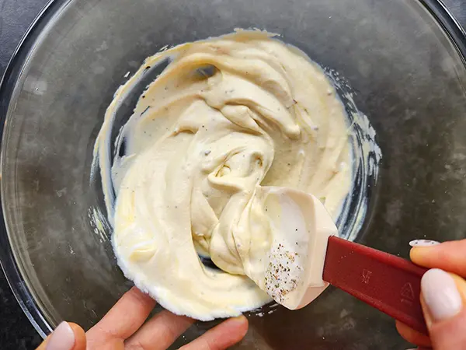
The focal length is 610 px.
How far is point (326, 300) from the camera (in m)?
0.444
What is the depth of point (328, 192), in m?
0.475
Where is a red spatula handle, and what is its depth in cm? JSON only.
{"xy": [377, 280], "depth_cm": 30.9}
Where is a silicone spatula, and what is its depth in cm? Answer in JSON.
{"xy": [334, 261], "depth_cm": 34.6}
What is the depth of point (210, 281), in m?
0.445
